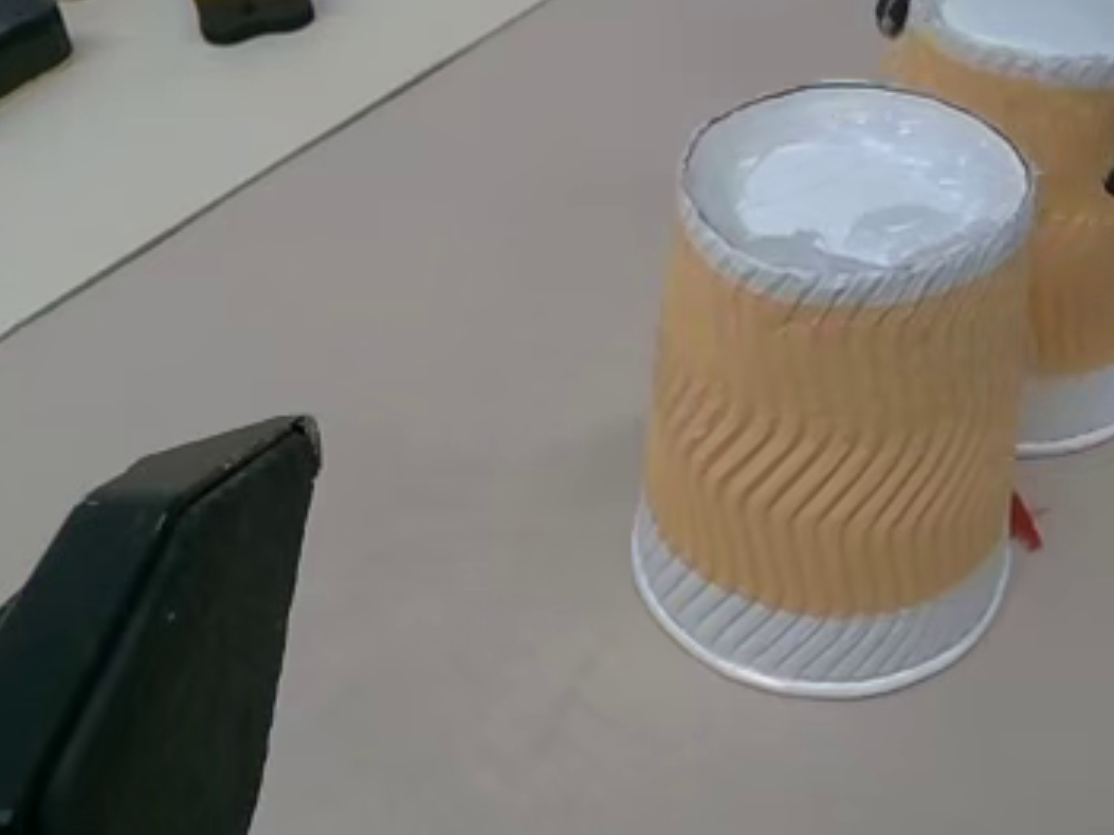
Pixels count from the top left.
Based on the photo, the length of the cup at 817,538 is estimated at 4.1 in.
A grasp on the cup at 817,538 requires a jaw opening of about 2.3 in.
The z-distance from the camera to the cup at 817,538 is 7.9 in.
